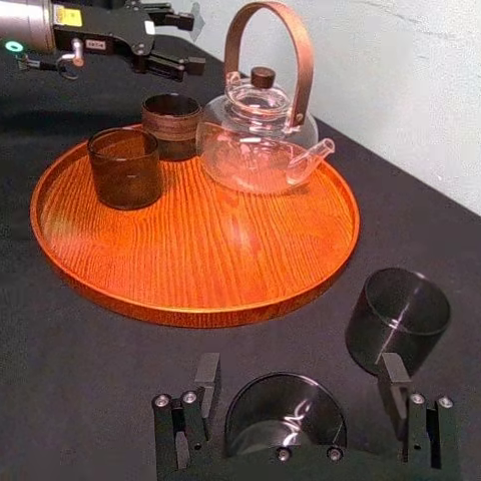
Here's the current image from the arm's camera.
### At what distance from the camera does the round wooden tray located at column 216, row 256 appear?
about 36.8 centimeters

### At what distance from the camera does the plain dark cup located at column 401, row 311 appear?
about 33.3 centimeters

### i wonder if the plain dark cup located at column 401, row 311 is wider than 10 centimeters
no

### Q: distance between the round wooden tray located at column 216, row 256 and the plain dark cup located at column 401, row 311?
about 17.2 centimeters

